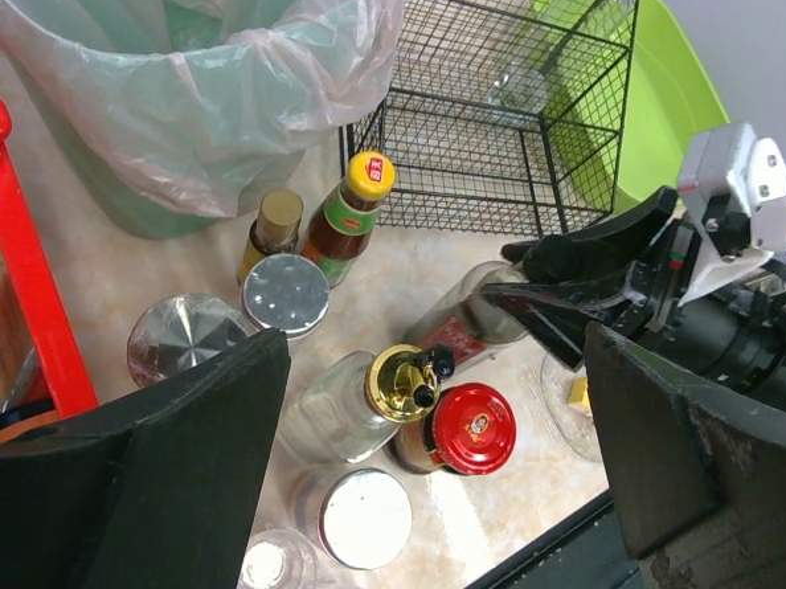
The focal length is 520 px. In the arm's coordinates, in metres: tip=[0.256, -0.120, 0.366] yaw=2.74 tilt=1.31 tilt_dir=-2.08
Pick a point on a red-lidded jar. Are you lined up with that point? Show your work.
Red-lidded jar: pixel (469, 436)
Where the gripper would land if lowered straight down: (331, 415)
Offset right in the image ≈ 0.113 m
Offset up in the image ≈ 0.001 m
Image right, in the arm's axes = (cos(yaw), sin(yaw)) = (cos(2.74), sin(2.74)) = (-0.920, 0.391)
Image up, in the arm's axes = (-sin(yaw), cos(yaw)) = (-0.391, -0.920)
Move = offset right × image right + offset up × image up = 0.113 × (-0.920, 0.391) + 0.001 × (-0.391, -0.920) = (-0.104, 0.043) m
Target = tip + move = (0.256, -0.120) + (-0.104, 0.043) = (0.152, -0.077) m
Length of the move = √((-0.104)² + 0.043²) = 0.113 m
Lined up (within 0.02 m)? 0.113 ≥ 0.02, so no
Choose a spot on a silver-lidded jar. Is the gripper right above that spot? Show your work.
Silver-lidded jar: pixel (286, 287)
Where the gripper would land if lowered straight down: (331, 415)
Offset right in the image ≈ -0.029 m
Offset up in the image ≈ 0.088 m
Image right, in the arm's axes = (cos(yaw), sin(yaw)) = (cos(2.74), sin(2.74)) = (-0.920, 0.391)
Image up, in the arm's axes = (-sin(yaw), cos(yaw)) = (-0.391, -0.920)
Move = offset right × image right + offset up × image up = -0.029 × (-0.920, 0.391) + 0.088 × (-0.391, -0.920) = (-0.008, -0.092) m
Target = tip + move = (0.256, -0.120) + (-0.008, -0.092) = (0.248, -0.212) m
Length of the move = √((-0.008)² + (-0.092)²) = 0.092 m
Lined up (within 0.02 m)? 0.092 ≥ 0.02, so no
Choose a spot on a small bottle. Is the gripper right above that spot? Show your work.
Small bottle: pixel (342, 224)
Where the gripper would land if lowered straight down: (331, 415)
Offset right in the image ≈ 0.007 m
Offset up in the image ≈ 0.148 m
Image right, in the arm's axes = (cos(yaw), sin(yaw)) = (cos(2.74), sin(2.74)) = (-0.920, 0.391)
Image up, in the arm's axes = (-sin(yaw), cos(yaw)) = (-0.391, -0.920)
Move = offset right × image right + offset up × image up = 0.007 × (-0.920, 0.391) + 0.148 × (-0.391, -0.920) = (-0.064, -0.133) m
Target = tip + move = (0.256, -0.120) + (-0.064, -0.133) = (0.192, -0.253) m
Length of the move = √((-0.064)² + (-0.133)²) = 0.148 m
Lined up (within 0.02 m)? 0.148 ≥ 0.02, so no
